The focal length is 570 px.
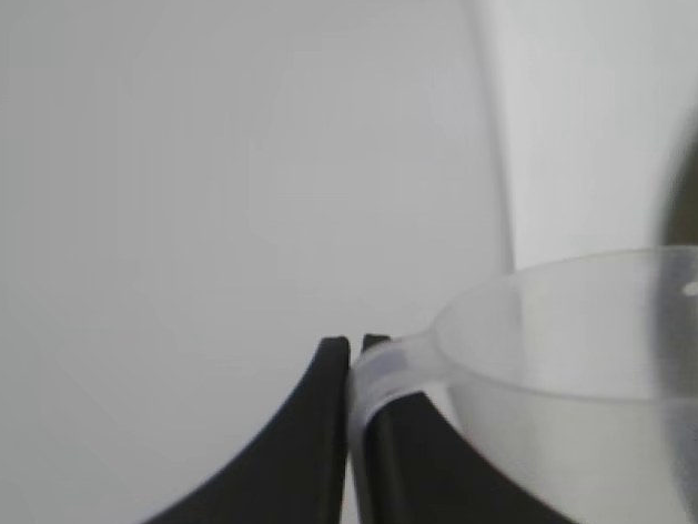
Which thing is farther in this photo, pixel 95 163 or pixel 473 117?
pixel 473 117

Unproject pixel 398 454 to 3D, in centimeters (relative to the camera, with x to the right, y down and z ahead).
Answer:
(0.7, 2.6, 7.8)

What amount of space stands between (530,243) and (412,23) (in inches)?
9.81

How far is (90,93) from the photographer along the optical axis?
18.20 inches

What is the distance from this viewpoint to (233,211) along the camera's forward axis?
18.44 inches

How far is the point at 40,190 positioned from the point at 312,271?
0.700 feet

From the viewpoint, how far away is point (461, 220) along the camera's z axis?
52.3 centimetres

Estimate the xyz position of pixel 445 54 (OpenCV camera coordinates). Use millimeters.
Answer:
(96, -207, 569)

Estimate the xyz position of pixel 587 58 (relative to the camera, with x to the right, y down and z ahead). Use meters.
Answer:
(0.199, -0.170, 0.475)

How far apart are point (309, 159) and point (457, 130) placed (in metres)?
0.153

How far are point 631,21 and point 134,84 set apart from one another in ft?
1.296

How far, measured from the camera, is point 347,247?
1.597ft

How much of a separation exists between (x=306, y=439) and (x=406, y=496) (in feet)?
0.065

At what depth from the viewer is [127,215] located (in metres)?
0.445

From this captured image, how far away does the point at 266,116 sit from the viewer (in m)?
0.498

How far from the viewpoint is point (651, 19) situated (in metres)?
0.415

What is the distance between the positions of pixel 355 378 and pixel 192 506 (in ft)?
0.159

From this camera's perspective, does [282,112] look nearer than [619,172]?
No

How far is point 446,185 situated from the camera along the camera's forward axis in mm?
530

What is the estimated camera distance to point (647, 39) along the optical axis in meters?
0.415
